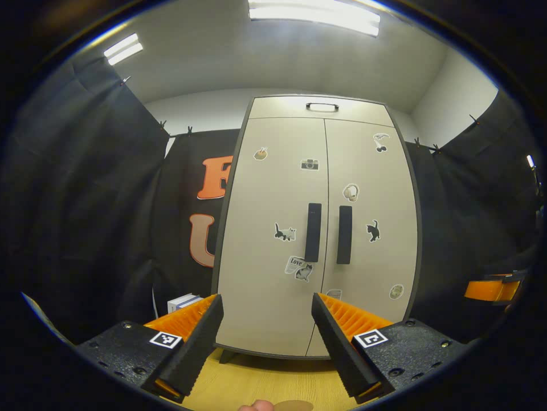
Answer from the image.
How far away does the spot at 384,303 sit from the point where this was shot? I need it in m.
Answer:
0.32m
For this image, determine the depth of the spot at 189,170. I need it in m.
Answer:
1.00m
distance from camera to the cabinet at 318,228? I need it in m.
Answer:
0.38m
